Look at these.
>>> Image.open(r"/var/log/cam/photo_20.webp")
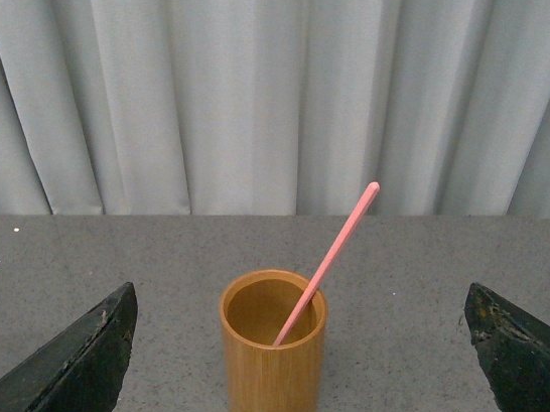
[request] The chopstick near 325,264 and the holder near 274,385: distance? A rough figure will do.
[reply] ~9 cm
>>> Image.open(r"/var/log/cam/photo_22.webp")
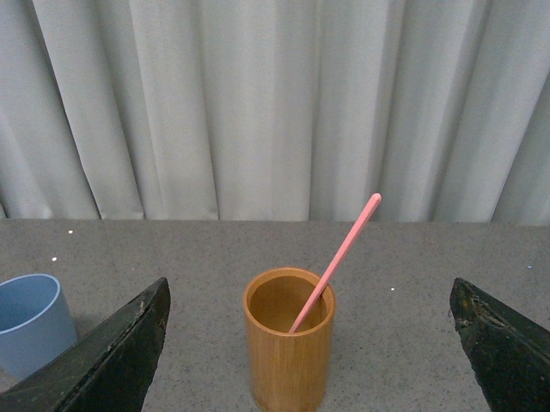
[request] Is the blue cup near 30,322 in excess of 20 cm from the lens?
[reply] yes
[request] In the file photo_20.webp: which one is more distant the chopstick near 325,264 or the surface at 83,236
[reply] the surface at 83,236
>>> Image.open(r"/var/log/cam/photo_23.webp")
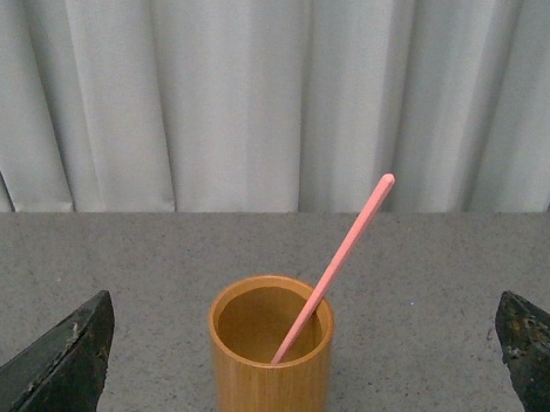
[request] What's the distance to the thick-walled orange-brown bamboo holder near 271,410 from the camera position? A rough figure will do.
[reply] ~29 cm
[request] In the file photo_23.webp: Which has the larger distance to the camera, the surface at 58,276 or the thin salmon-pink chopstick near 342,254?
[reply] the surface at 58,276
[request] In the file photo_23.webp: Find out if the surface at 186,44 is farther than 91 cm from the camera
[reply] no
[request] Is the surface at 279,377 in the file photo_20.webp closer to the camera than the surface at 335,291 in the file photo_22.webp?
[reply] yes
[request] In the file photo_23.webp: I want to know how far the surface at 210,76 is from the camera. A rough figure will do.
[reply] ~55 cm
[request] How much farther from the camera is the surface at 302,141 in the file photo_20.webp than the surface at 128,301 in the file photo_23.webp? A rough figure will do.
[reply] 13 cm
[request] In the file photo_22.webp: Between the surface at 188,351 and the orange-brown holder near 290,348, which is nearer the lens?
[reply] the orange-brown holder near 290,348
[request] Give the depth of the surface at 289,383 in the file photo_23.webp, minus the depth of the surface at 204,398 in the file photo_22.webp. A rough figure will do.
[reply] -7 cm
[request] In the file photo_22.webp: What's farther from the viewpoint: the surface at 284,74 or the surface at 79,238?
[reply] the surface at 79,238
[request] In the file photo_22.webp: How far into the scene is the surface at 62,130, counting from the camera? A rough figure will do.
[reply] ~55 cm
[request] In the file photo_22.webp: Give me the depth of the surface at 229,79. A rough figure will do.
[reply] ~53 cm
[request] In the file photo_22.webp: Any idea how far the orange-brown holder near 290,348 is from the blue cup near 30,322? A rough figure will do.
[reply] ~24 cm
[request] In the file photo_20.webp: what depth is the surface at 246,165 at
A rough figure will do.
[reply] ~59 cm
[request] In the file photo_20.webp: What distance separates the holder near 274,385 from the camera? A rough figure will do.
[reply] ~29 cm
